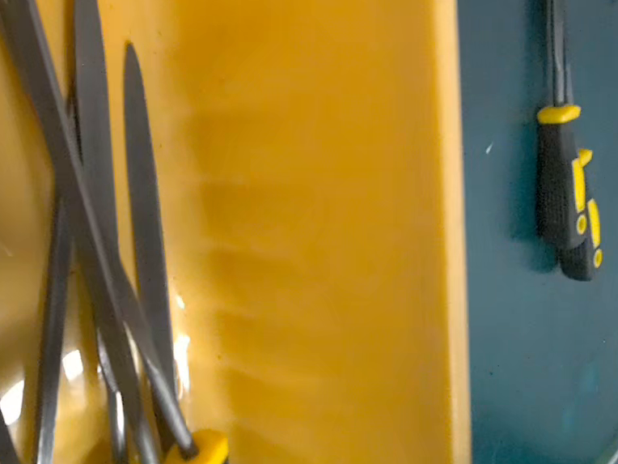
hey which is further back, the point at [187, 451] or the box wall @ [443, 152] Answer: the point at [187, 451]
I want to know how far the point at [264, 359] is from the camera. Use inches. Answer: 5.0 in
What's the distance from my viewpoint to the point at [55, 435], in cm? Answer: 11.0 cm
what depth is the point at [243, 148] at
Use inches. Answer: 4.5 in
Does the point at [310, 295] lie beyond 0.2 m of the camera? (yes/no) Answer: no
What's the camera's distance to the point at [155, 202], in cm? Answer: 11.8 cm
